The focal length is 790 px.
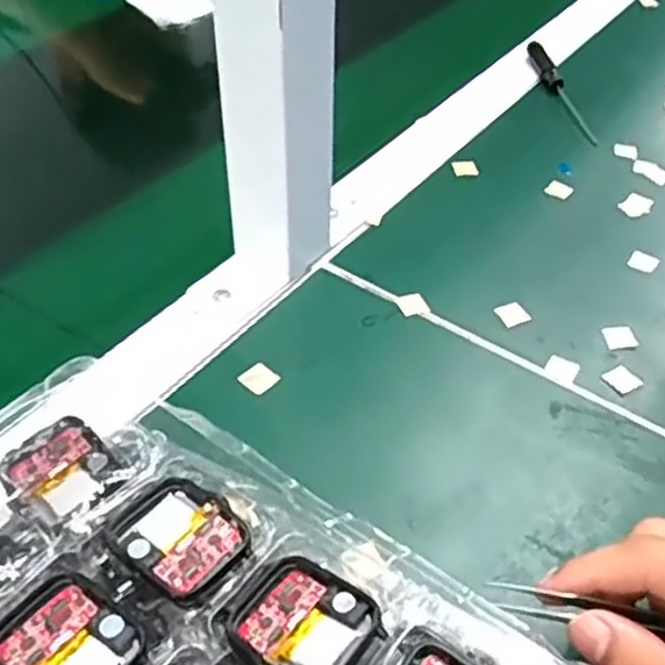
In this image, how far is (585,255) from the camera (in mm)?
477

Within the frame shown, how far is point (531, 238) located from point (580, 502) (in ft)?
0.628

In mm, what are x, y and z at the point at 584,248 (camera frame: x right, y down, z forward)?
(155, -52, 482)

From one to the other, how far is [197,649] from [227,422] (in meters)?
0.142

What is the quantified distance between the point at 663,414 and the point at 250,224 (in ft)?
0.768

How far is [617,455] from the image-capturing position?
1.205 ft

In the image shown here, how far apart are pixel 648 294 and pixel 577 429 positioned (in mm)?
129

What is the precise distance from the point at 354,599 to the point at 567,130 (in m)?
0.439

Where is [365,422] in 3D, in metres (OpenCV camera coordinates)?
(0.016, 0.044, 0.382)

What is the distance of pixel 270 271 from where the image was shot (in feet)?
1.428

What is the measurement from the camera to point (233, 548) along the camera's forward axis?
0.277m

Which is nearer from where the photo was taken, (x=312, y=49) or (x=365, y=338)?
(x=312, y=49)

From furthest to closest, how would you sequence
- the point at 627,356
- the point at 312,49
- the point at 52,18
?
1. the point at 52,18
2. the point at 627,356
3. the point at 312,49

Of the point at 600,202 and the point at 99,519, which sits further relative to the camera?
the point at 600,202

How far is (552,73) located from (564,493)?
392 mm

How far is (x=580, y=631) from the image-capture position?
0.262 m

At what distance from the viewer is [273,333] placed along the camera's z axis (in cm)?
41.7

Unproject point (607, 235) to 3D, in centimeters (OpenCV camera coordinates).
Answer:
(17.4, -6.1, 49.4)

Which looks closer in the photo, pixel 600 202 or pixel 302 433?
pixel 302 433

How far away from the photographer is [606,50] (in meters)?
0.672

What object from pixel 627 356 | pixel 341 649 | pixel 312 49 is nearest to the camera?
pixel 341 649

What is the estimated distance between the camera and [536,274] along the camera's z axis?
0.455 meters

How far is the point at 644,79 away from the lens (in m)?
0.645
